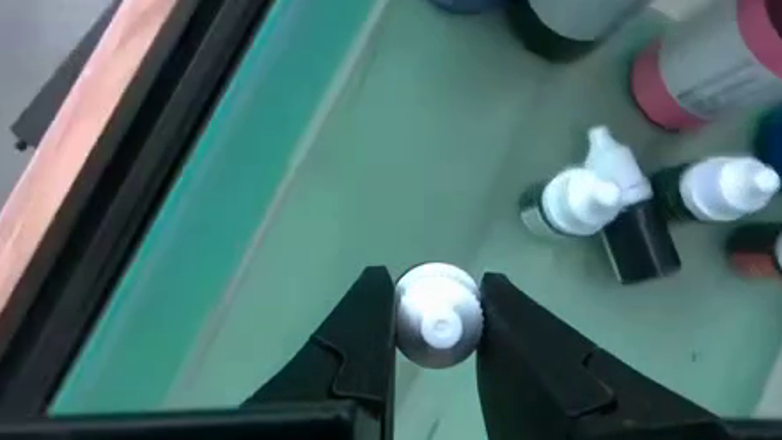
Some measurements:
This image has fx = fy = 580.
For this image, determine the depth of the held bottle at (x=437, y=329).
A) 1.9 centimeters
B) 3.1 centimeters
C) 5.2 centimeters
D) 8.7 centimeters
D) 8.7 centimeters

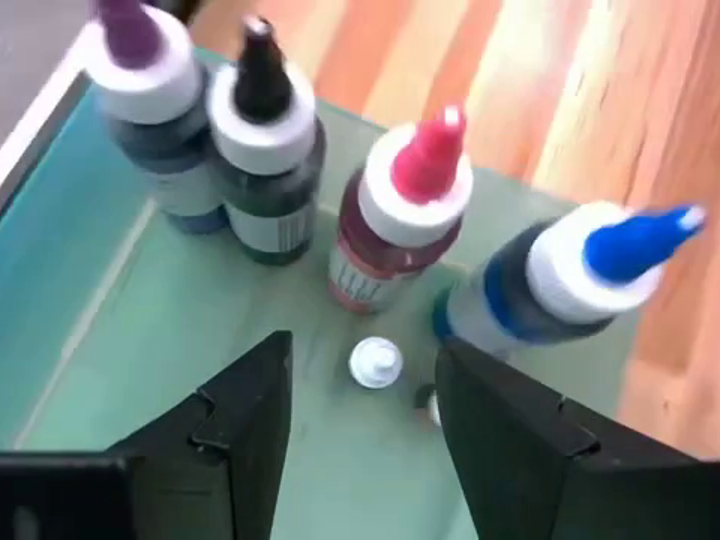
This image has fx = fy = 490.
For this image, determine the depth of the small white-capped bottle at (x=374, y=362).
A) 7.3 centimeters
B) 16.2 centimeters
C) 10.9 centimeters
B) 16.2 centimeters

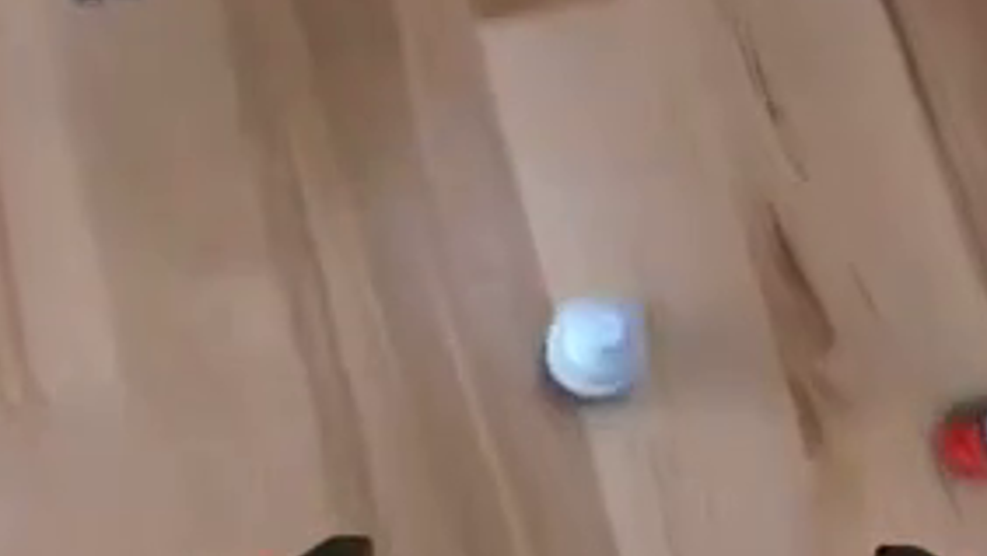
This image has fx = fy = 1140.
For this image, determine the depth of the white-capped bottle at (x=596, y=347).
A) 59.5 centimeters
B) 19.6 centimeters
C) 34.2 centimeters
B) 19.6 centimeters

